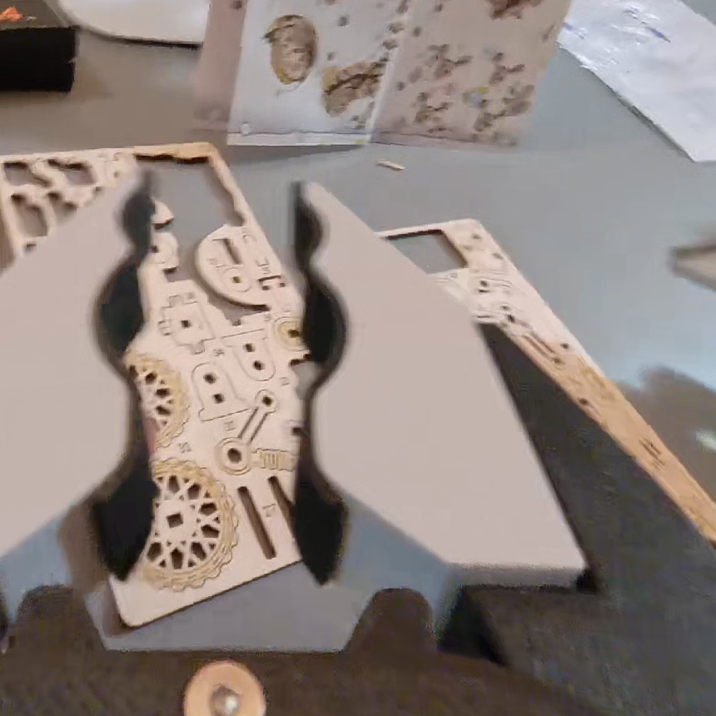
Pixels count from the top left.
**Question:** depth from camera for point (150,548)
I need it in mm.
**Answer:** 173 millimetres

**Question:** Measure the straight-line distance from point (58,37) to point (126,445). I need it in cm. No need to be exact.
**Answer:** 23 centimetres

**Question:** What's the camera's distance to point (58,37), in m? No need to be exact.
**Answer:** 0.23 metres

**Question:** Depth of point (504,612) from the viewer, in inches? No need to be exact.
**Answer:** 3 inches

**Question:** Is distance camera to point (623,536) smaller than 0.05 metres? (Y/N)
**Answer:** N

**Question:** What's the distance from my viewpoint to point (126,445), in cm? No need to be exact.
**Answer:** 7 centimetres

